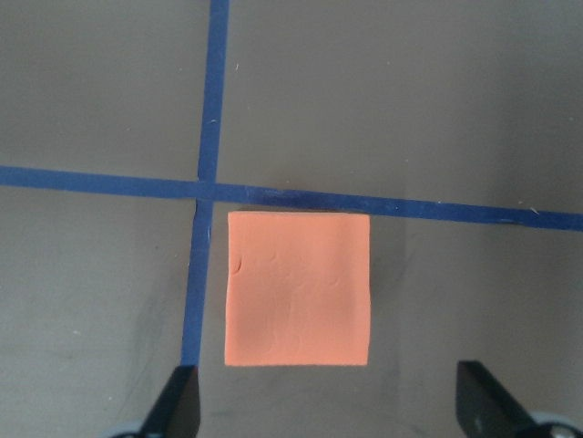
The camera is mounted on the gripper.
Q1. Tell me the distance from the viewpoint to the orange block at pixel (298, 288). (Unit: centimetres)
A1. 16.8 centimetres

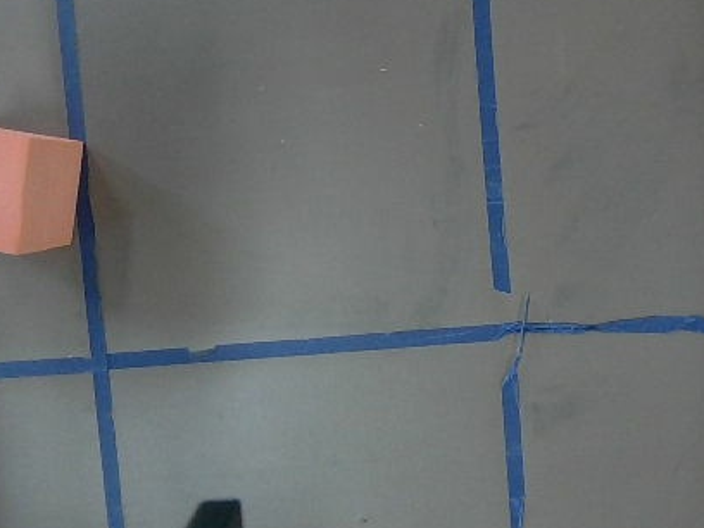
Q2. Tell me the distance from the viewpoint to point (68, 47). (Unit: centimetres)
A2. 47.5 centimetres

